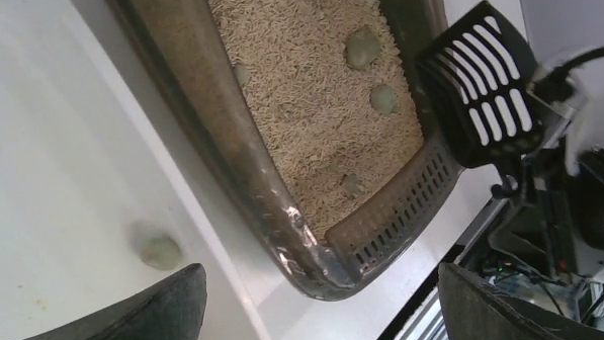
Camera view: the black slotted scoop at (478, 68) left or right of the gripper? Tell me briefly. For the black slotted scoop at (478, 68), it's right.
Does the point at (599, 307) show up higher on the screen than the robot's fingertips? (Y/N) N.
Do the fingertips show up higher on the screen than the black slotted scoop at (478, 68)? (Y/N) N.
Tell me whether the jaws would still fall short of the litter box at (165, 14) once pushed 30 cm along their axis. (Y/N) N
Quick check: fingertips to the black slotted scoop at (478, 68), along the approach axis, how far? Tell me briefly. That'd be 20.8 cm.
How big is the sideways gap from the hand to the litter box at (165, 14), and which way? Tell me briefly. From here, 8.6 cm to the left.
